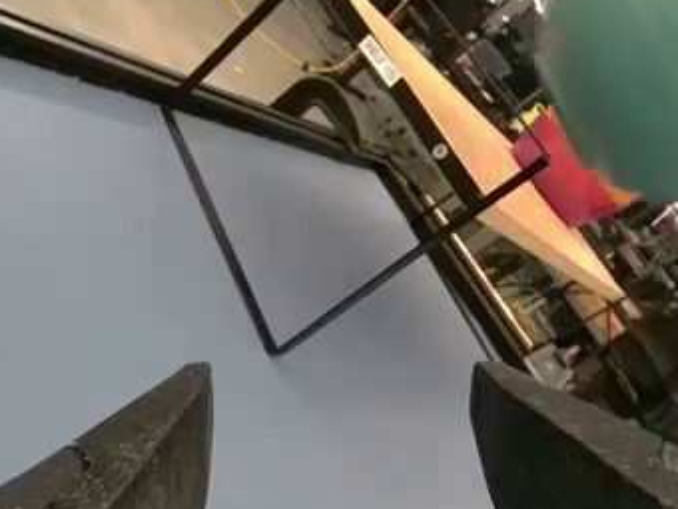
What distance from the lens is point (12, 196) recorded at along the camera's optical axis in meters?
0.30

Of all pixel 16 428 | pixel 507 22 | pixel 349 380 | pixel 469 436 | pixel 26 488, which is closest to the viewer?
pixel 26 488

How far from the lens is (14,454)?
0.721ft

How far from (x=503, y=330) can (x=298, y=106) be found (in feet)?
1.20

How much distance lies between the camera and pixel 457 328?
73.8cm

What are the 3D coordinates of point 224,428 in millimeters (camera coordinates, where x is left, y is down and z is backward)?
(58, 88, -320)

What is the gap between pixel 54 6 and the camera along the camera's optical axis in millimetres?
2299

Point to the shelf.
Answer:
[479, 134]

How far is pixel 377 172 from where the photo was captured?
0.85 metres

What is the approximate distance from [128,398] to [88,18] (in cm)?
252.4

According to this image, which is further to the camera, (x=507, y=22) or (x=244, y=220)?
(x=507, y=22)

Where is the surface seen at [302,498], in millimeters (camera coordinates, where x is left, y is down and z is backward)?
(20, 129, -335)

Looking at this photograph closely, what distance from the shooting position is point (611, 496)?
70 mm

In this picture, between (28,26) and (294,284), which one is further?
(294,284)

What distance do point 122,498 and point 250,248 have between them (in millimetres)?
406

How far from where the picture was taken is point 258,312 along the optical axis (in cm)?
41.4

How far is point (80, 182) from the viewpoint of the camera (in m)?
0.35

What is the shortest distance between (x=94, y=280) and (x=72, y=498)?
10.63 inches
